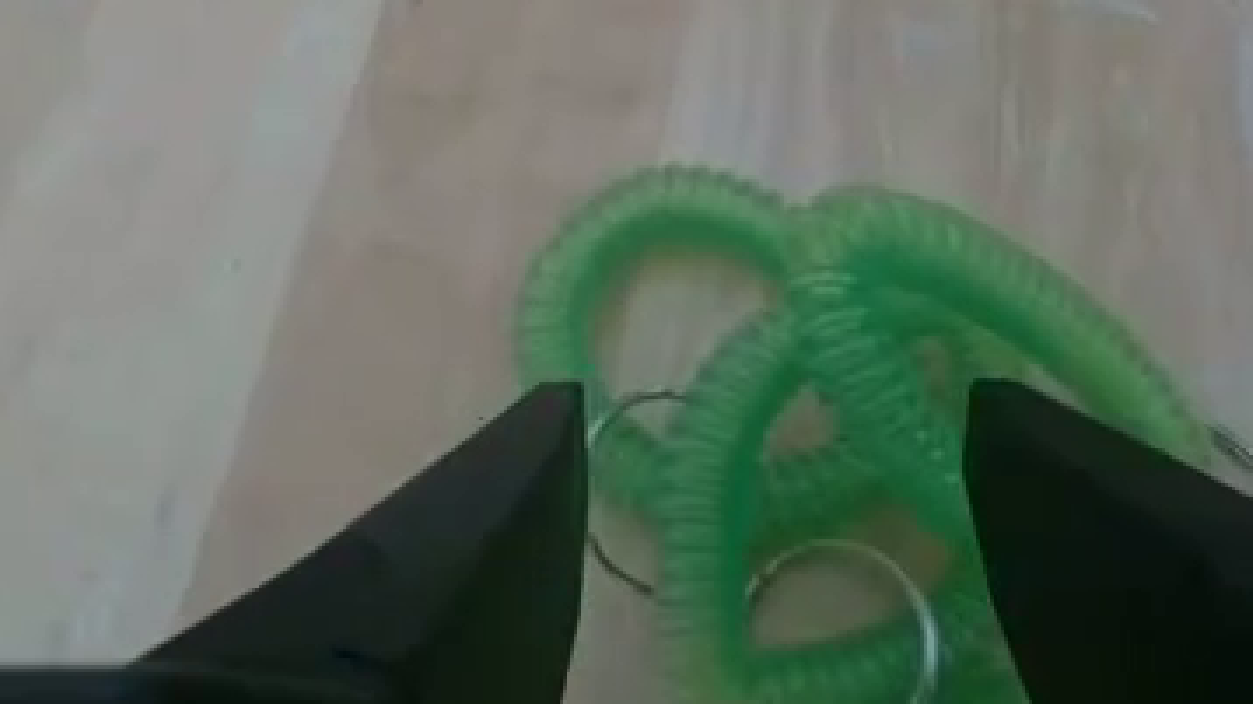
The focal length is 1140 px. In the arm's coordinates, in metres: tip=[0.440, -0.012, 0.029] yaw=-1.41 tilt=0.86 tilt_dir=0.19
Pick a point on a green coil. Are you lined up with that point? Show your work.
Green coil: at (904, 285)
Spot straight below the gripper: (759, 478)
Gap right in the image: about 0.018 m
Gap up in the image: about 0.020 m
Image right, in the arm's axes = (cos(yaw), sin(yaw)) = (cos(-1.41), sin(-1.41)) = (0.160, -0.987)
Image up, in the arm's axes = (-sin(yaw), cos(yaw)) = (0.987, 0.160)
Move = gap right * image right + gap up * image up = 0.018 * (0.160, -0.987) + 0.020 * (0.987, 0.160) = (0.023, -0.015) m
New position = tip + move = (0.440, -0.012) + (0.023, -0.015) = (0.463, -0.027) m
Distance to move = sqrt(0.023^2 + (-0.015)^2) = 0.027 m
Lined up (within 0.02 m)? 0.027 >= 0.02, so no
